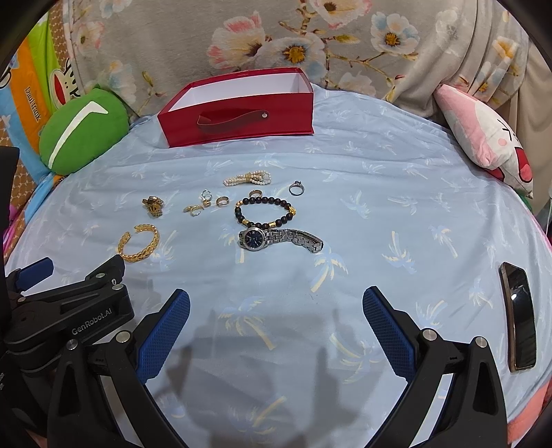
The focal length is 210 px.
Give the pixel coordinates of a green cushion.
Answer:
[81,134]

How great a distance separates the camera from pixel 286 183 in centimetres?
29.7

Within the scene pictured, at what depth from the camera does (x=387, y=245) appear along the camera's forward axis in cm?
22.0

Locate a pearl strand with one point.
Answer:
(247,179)

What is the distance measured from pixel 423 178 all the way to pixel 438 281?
8.63 inches

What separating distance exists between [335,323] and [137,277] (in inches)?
8.25

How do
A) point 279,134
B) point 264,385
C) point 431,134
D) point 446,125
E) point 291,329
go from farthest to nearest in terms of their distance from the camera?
point 446,125 → point 431,134 → point 279,134 → point 291,329 → point 264,385

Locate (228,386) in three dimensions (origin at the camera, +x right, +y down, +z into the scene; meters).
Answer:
(-0.038, 0.119, 0.130)

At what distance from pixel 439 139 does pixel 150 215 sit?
0.727 meters

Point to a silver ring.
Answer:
(297,188)

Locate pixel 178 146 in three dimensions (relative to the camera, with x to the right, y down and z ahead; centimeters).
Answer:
(-22.4, -19.3, 42.0)

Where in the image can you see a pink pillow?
[490,138]

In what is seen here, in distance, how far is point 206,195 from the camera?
0.287 meters

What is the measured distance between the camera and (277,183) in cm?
30.0

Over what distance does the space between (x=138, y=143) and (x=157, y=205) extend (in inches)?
14.05

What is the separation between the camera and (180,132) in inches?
15.43

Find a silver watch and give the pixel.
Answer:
[280, 238]

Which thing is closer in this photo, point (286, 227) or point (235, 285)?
point (235, 285)

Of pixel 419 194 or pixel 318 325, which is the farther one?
pixel 419 194

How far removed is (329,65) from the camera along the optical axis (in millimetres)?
503

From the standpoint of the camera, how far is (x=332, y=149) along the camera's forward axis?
376 millimetres

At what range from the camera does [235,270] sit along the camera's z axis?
0.674 ft

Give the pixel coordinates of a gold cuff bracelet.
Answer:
(139, 242)
